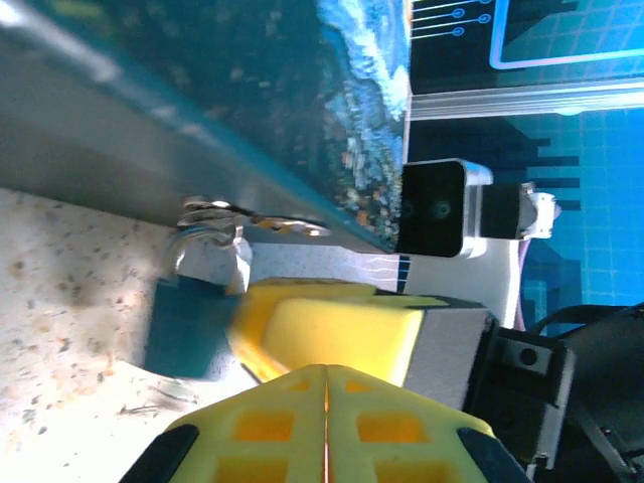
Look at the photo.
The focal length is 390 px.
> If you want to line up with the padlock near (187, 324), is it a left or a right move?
left
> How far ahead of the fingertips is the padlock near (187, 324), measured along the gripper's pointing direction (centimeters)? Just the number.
5.3
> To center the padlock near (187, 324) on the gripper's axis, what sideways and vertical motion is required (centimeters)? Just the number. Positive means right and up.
-5.5, -2.6
